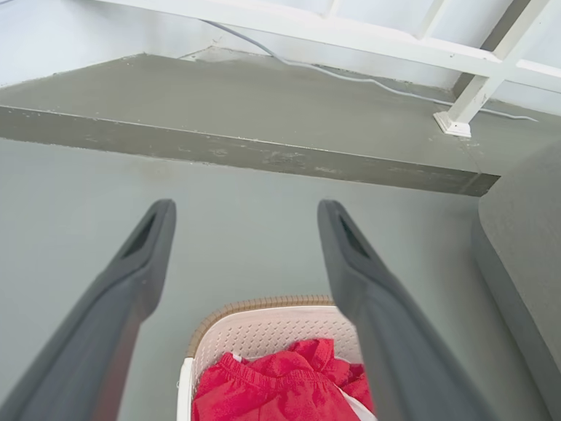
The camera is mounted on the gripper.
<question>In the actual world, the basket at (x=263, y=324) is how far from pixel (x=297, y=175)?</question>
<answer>Approximately 362 millimetres.</answer>
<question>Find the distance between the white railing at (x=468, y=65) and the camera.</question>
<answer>Around 717 millimetres.</answer>
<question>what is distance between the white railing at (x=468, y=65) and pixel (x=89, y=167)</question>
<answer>roughly 739 millimetres</answer>
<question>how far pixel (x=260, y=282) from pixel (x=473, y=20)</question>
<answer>About 822 millimetres.</answer>
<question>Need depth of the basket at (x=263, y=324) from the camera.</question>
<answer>Estimated at 423 millimetres.</answer>
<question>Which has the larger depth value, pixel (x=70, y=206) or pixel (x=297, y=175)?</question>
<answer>pixel (x=297, y=175)</answer>
